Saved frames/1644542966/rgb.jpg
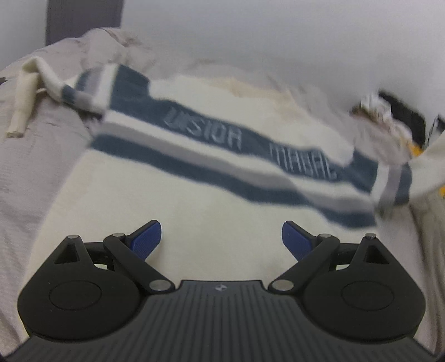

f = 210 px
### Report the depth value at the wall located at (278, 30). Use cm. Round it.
93 cm

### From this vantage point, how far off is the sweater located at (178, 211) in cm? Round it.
23 cm

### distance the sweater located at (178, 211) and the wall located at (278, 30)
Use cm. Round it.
115 cm

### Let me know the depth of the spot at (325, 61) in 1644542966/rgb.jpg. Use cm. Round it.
99 cm

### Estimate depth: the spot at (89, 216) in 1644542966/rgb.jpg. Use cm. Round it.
19 cm

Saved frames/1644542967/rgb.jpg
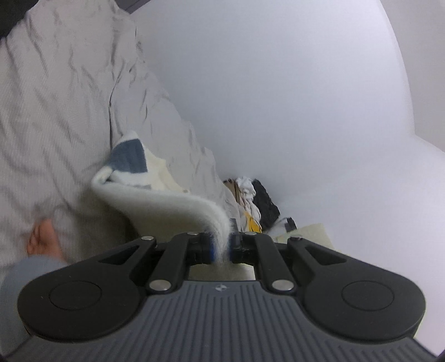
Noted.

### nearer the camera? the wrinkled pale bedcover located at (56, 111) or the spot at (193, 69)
The wrinkled pale bedcover located at (56, 111)

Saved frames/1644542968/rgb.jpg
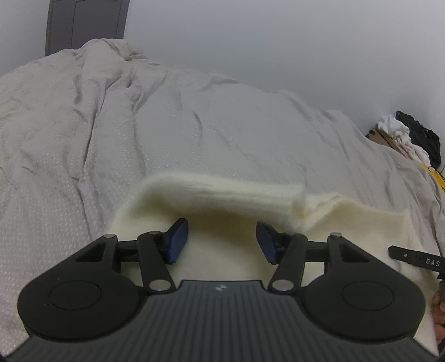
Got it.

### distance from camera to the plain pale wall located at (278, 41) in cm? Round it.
87 cm

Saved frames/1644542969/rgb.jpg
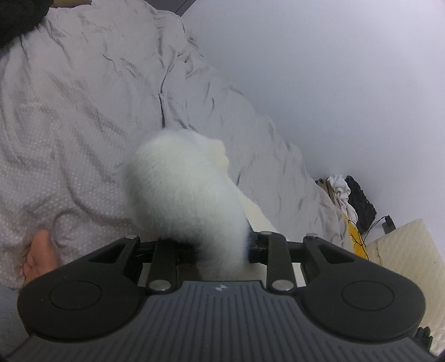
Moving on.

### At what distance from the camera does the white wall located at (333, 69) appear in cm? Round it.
111 cm

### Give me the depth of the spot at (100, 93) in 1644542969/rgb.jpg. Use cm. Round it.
33 cm

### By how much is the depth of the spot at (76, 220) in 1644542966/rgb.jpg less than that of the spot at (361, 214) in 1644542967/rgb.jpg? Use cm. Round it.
136 cm

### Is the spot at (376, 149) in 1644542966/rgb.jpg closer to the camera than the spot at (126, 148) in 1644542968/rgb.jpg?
No

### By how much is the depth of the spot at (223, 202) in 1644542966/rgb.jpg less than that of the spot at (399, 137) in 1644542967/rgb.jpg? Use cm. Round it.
131 cm

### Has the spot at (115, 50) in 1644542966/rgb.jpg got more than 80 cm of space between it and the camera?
No

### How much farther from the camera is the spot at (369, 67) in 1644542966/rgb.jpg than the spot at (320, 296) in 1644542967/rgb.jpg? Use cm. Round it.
88 cm

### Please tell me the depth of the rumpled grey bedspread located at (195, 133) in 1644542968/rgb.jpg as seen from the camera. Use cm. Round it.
34 cm

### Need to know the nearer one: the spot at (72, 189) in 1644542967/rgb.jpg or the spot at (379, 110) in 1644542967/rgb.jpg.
The spot at (72, 189) in 1644542967/rgb.jpg

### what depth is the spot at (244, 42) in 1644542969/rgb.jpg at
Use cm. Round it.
120 cm

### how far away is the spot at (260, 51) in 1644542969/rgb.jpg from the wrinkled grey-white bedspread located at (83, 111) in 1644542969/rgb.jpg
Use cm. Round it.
126 cm

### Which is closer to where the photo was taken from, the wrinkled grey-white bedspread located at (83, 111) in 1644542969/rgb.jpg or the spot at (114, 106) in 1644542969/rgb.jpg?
The wrinkled grey-white bedspread located at (83, 111) in 1644542969/rgb.jpg

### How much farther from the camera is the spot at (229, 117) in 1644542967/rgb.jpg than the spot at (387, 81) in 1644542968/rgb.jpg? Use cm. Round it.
73 cm

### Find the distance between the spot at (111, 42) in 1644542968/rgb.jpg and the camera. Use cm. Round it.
52 cm

